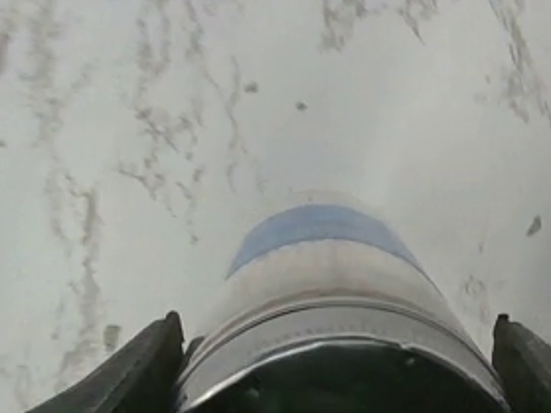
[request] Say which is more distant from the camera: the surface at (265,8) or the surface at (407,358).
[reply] The surface at (265,8)
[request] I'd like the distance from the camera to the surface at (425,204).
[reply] 16.0 in
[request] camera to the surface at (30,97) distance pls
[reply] 15.6 in
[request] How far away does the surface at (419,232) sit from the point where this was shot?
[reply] 16.0 in
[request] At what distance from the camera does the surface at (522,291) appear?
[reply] 16.1 in
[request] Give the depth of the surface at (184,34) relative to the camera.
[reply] 16.0 in
